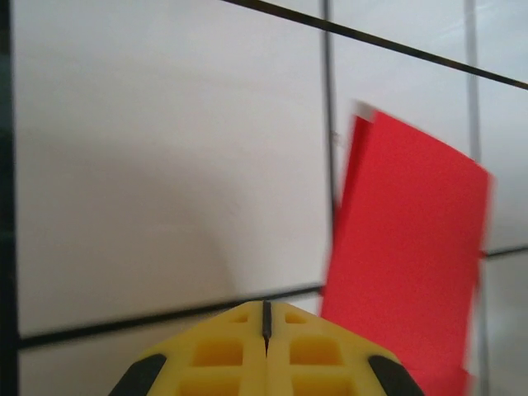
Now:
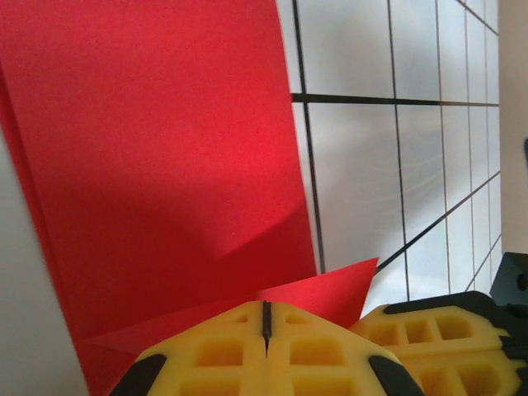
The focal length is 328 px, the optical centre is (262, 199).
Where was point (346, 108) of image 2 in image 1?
[512, 258]
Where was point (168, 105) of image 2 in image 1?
[392, 282]
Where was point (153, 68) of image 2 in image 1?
[386, 259]
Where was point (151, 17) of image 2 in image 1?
[388, 225]
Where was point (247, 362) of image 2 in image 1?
on the gripper
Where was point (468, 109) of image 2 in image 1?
out of view
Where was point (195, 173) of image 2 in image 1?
[401, 329]
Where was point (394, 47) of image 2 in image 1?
out of view
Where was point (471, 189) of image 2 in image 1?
out of view
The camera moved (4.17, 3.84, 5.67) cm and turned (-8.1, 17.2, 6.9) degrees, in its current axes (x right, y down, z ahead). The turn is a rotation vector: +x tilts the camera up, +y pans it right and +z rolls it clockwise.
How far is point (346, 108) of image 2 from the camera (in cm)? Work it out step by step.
Same point in image 1: (512, 258)
Lens distortion: small
Without the rotation = (512, 258) rotated by (8.1, -17.2, -6.9) degrees = (383, 185)
Shift in y = 185 - 108 = 77 px
Pixels from centre = 185 - 199 = -14 px
Depth = (focal length × move down - pixels from centre × move ahead) / shift = (328 × 3.84 - (-14) × 5.67) / 77 = (1259.52 - (-79.38)) / 77 = 1338.9 / 77 = 17.4 cm
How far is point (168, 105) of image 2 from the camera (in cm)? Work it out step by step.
Same point in image 1: (392, 282)
Lens distortion: small
Without the rotation = (392, 282) rotated by (8.1, -17.2, -6.9) degrees = (291, 221)
Shift in x = 291 - 168 = 123 px
Pixels from centre = 291 - 262 = 29 px
Depth = (focal length × move right - pixels from centre × move ahead) / shift = (328 × 4.17 - 29 × 5.67) / 123 = (1367.76 - 164.43) / 123 = 1203.33 / 123 = 9.8 cm
